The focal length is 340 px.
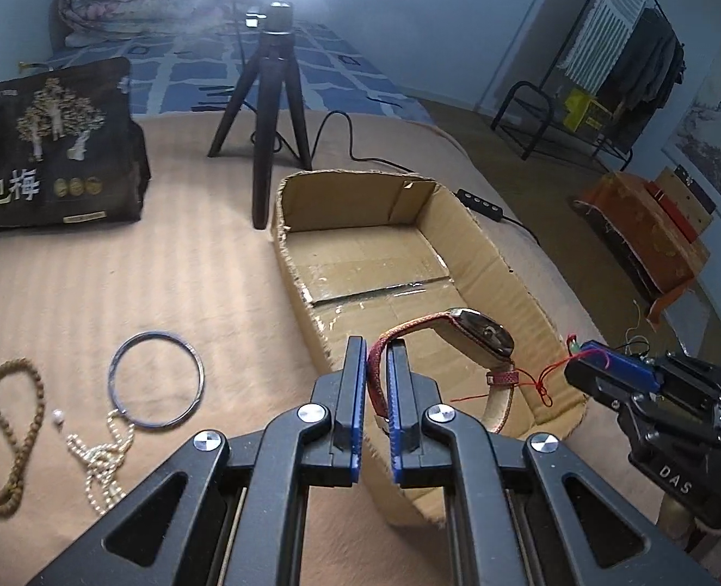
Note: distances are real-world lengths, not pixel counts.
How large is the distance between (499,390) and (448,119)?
1.773 metres

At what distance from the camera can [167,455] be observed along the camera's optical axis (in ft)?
0.534

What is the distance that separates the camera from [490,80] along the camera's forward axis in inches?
64.70

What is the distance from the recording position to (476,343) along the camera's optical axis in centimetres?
11.9

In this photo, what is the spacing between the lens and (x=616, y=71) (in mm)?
1264

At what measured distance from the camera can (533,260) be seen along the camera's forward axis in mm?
396

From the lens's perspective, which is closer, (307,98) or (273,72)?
(273,72)

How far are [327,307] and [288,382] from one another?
0.068 metres

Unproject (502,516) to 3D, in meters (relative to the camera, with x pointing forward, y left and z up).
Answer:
(0.047, -0.025, -0.041)

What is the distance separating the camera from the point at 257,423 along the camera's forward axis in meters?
0.195

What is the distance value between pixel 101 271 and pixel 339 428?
25.2 cm

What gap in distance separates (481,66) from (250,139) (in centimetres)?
183.0

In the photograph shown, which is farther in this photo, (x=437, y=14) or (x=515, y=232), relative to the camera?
(x=437, y=14)

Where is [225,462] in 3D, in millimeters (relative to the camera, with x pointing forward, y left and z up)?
(67, 32, -40)

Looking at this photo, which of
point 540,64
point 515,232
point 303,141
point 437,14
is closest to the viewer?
point 303,141

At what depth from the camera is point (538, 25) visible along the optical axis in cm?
132.4

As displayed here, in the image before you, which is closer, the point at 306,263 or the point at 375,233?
the point at 306,263

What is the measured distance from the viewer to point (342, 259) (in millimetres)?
290

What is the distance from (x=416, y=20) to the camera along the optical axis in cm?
123.2

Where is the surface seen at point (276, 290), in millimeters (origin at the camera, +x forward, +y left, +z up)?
(259, 66, 1)

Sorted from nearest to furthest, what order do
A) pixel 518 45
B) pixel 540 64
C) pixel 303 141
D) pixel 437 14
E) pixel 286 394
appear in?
1. pixel 286 394
2. pixel 303 141
3. pixel 437 14
4. pixel 518 45
5. pixel 540 64

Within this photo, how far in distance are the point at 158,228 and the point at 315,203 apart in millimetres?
146

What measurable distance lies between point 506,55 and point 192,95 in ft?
6.279
